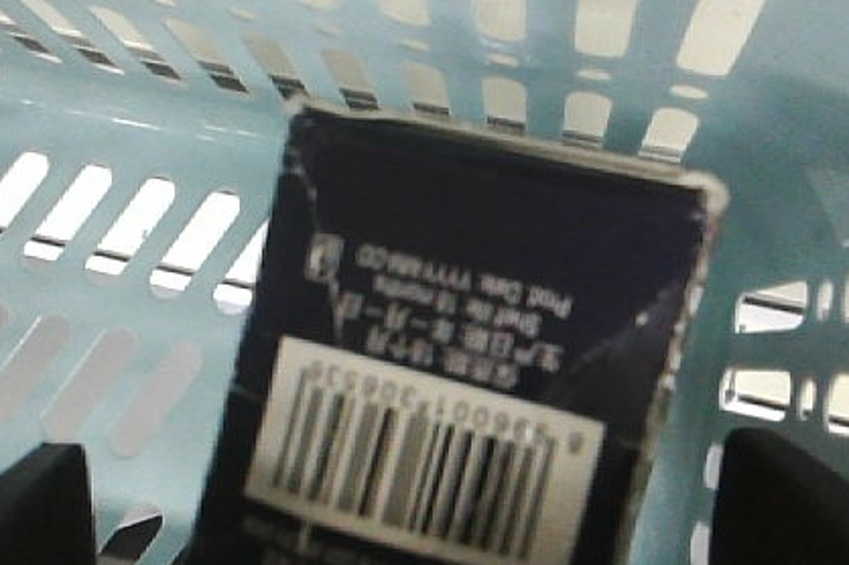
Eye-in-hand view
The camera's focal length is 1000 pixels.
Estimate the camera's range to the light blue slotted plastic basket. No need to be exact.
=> About 21 centimetres.
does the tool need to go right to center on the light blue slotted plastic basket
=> No
